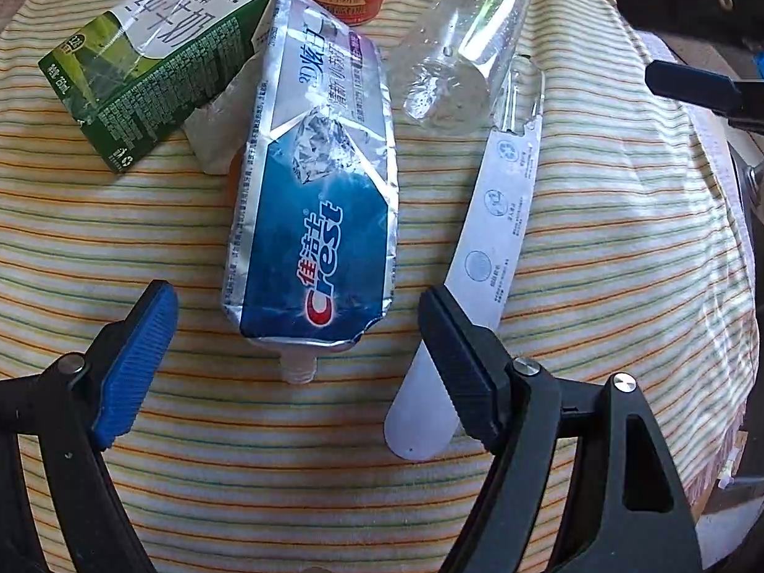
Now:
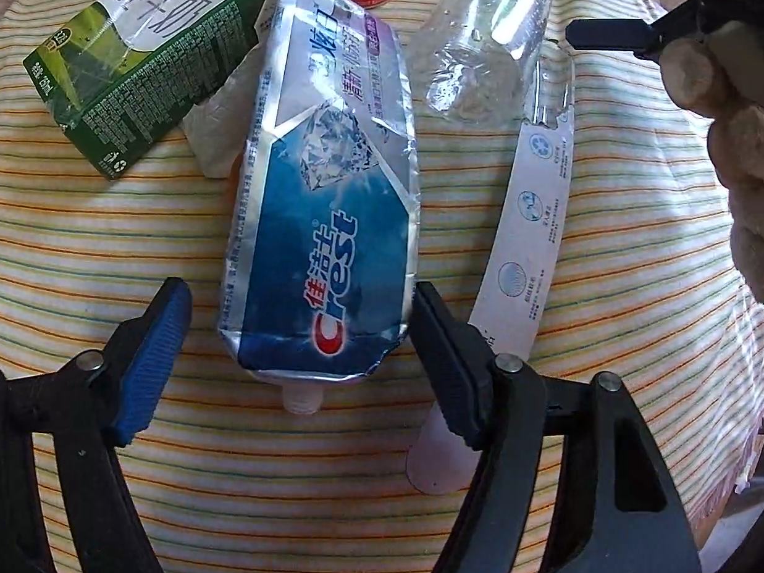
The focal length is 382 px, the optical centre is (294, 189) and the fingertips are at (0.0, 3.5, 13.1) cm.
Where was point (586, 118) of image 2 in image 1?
[554, 127]
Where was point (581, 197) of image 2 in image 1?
[547, 196]
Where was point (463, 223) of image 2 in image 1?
[435, 217]
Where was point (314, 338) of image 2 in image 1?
[306, 311]
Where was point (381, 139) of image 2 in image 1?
[363, 141]
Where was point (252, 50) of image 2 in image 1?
[249, 61]
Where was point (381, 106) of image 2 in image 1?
[363, 113]
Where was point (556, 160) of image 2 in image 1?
[521, 163]
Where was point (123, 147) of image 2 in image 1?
[131, 144]
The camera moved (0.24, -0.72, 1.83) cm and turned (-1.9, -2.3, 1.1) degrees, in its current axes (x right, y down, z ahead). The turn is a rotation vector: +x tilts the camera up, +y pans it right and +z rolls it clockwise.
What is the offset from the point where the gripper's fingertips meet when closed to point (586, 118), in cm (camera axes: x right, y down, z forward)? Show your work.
Match in image 1: (554, 127)
Lens distortion: too large to triangulate
Depth by eye ≈ 15.2 cm
Right of the camera ≈ 15.1 cm
Down from the camera ≈ -3.7 cm
From the fingertips = (right, down, depth) - fingertips = (15.1, -3.7, 15.2) - (0.0, 3.5, 13.1) = (15.1, -7.2, 2.1) cm
Between the fingers? no
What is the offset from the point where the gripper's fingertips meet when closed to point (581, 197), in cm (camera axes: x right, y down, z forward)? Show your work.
Match in image 1: (547, 196)
Lens distortion: large, but it mostly cancels out here
Corrected for the turn = (547, 196) rotated by (1.9, 2.3, -1.1) degrees = (570, 178)
Parallax in y = 178 - 197 = -19 px
Pixels from centre = 178 - 189 = -11 px
Depth = (focal length × move down - pixels from centre × move ahead) / parallax = (382 × (-0.72) - (-11) × 1.83) / (-19) = (-275.04 - (-20.13)) / (-19) = -254.91 / (-19) = 13.4 cm
Right of the camera ≈ 12.8 cm
Down from the camera ≈ 0.3 cm
From the fingertips = (right, down, depth) - fingertips = (12.8, 0.3, 13.4) - (0.0, 3.5, 13.1) = (12.8, -3.2, 0.3) cm
Between the fingers? no
